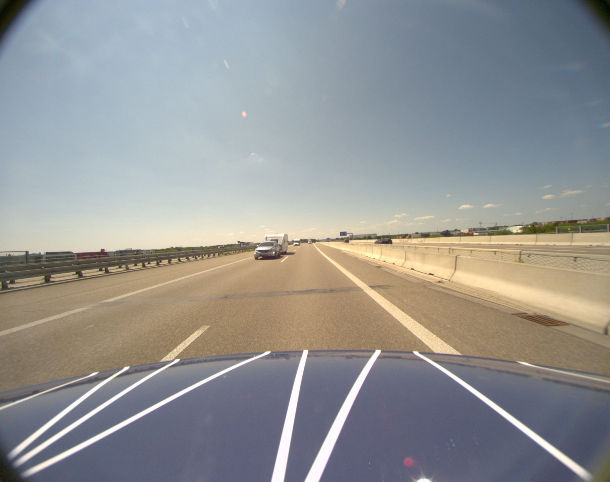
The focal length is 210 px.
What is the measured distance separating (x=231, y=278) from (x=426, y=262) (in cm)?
824

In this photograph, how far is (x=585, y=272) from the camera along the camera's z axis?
5.24 meters

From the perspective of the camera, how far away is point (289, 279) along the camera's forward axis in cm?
918

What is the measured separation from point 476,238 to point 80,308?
4162cm

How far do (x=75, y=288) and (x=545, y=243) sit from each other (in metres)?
37.6

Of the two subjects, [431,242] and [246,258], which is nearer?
[246,258]

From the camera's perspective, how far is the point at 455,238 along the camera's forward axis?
122 ft

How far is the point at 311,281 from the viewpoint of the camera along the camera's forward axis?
871 cm

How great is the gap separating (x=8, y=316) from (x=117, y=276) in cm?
701

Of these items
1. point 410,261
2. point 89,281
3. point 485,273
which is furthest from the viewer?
point 89,281

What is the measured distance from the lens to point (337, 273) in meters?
10.6

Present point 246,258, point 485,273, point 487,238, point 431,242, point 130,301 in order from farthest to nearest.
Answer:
point 431,242 → point 487,238 → point 246,258 → point 130,301 → point 485,273

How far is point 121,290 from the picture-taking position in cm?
815

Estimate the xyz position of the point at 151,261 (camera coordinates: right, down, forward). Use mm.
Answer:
(-10987, 1268, 15217)

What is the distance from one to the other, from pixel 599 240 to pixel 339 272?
81.3 feet

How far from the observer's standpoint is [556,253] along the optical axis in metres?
15.8

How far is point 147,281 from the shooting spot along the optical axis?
990cm

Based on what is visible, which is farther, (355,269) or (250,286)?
(355,269)

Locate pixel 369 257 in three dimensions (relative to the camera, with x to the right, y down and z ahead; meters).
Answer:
(4.73, 1.02, 16.02)

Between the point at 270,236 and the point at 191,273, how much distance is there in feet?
44.5

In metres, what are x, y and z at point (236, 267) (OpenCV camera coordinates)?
(-4.56, 1.60, 14.04)

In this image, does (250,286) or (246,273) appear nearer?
(250,286)

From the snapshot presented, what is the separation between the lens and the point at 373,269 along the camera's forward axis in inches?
445
